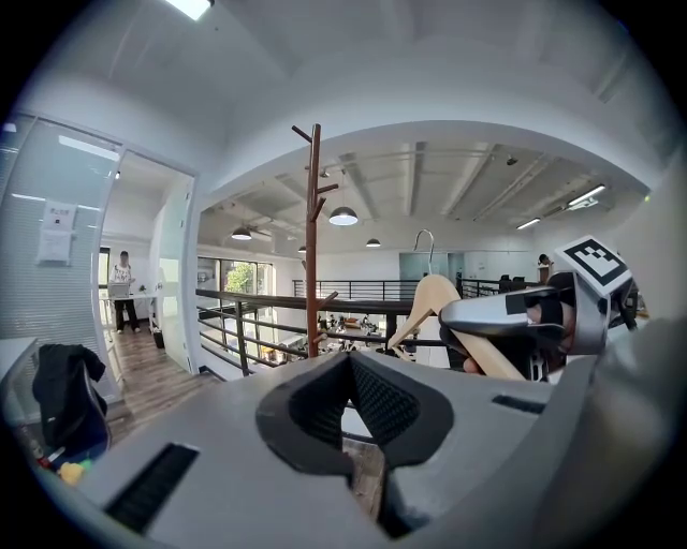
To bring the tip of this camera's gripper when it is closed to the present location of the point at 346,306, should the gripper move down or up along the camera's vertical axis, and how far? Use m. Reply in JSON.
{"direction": "down", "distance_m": 0.146}

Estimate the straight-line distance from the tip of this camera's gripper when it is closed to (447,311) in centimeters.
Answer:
9.4

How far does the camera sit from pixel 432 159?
2910mm

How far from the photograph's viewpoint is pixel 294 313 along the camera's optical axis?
646.7cm

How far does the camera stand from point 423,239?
5.719 meters

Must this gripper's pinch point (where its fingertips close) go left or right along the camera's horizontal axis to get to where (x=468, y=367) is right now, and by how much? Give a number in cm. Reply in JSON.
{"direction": "right", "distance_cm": 11.2}

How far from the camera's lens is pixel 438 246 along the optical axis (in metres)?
5.525

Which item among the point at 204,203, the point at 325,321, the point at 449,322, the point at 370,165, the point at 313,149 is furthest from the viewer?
the point at 325,321

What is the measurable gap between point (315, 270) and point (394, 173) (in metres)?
4.101

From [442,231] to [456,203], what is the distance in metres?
1.287

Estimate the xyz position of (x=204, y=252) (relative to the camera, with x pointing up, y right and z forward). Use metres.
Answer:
(0.580, -3.987, 3.770)

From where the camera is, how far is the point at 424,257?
5749mm

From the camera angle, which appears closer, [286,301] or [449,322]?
[449,322]

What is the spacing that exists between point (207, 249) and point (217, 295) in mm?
3485

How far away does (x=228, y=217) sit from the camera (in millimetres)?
4132

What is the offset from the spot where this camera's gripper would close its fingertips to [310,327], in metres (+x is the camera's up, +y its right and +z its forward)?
(-0.119, -0.114, 0.380)

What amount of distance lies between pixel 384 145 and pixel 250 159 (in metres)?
1.278

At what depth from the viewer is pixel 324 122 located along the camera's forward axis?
3.409 feet

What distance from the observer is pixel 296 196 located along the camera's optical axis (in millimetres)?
3919

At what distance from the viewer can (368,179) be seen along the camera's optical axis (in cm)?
380.4

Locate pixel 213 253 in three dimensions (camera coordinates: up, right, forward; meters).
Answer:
(0.567, -3.865, 4.003)

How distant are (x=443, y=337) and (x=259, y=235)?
205.48 inches

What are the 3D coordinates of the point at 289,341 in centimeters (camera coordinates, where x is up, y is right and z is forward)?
(-277.1, -221.5, 605.2)

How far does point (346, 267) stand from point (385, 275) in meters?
1.620

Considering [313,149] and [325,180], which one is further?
[325,180]

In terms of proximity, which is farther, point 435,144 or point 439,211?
point 439,211

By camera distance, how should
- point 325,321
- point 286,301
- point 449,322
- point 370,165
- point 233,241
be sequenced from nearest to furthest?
point 449,322, point 286,301, point 370,165, point 233,241, point 325,321
